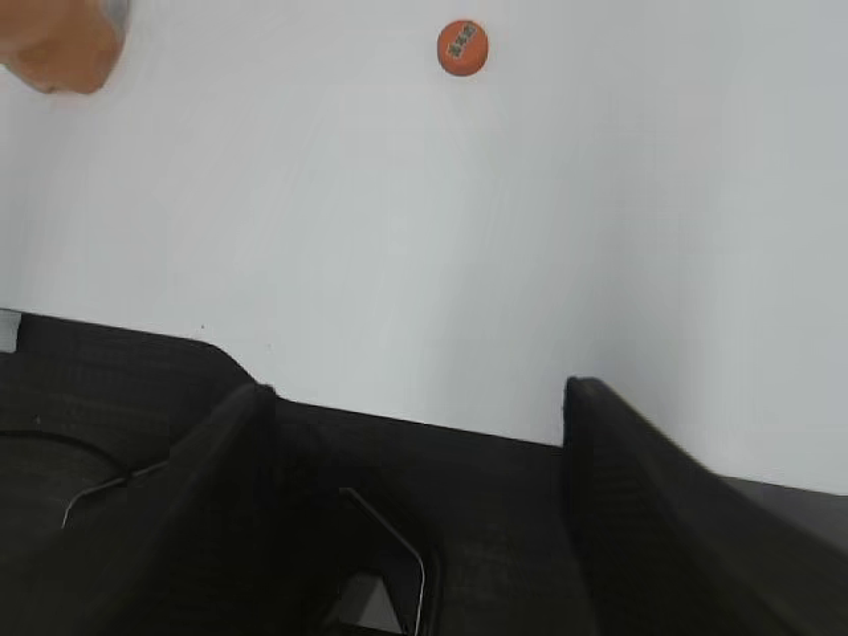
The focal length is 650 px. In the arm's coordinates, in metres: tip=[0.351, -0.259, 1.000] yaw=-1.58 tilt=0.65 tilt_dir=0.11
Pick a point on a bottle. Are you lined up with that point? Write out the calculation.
Bottle: pixel (60, 45)
Where the gripper would land if lowered vertically: (451, 433)
Gap right in the image ≈ -0.205 m
Gap up in the image ≈ 0.207 m
Image right, in the arm's axes = (cos(yaw), sin(yaw)) = (cos(-1.58), sin(-1.58)) = (-0.009, -1.000)
Image up, in the arm's axes = (-sin(yaw), cos(yaw)) = (1.000, -0.009)
Move = gap right × image right + gap up × image up = -0.205 × (-0.009, -1.000) + 0.207 × (1.000, -0.009) = (0.209, 0.203) m
Goal = tip + move = (0.351, -0.259) + (0.209, 0.203) = (0.560, -0.056) m
Length of the move = √(0.209² + 0.203²) = 0.291 m
Lined up (within 0.02 m)? 0.291 ≥ 0.02, so no
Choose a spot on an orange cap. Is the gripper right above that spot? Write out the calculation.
Orange cap: pixel (464, 40)
Where the gripper would land if lowered vertically: (451, 433)
Gap right in the image ≈ 0.012 m
Gap up in the image ≈ 0.221 m
Image right, in the arm's axes = (cos(yaw), sin(yaw)) = (cos(-1.58), sin(-1.58)) = (-0.009, -1.000)
Image up, in the arm's axes = (-sin(yaw), cos(yaw)) = (1.000, -0.009)
Move = gap right × image right + gap up × image up = 0.012 × (-0.009, -1.000) + 0.221 × (1.000, -0.009) = (0.221, -0.014) m
Goal = tip + move = (0.351, -0.259) + (0.221, -0.014) = (0.572, -0.273) m
Length of the move = √(0.221² + (-0.014)²) = 0.221 m
Lined up (within 0.02 m)? 0.221 ≥ 0.02, so no
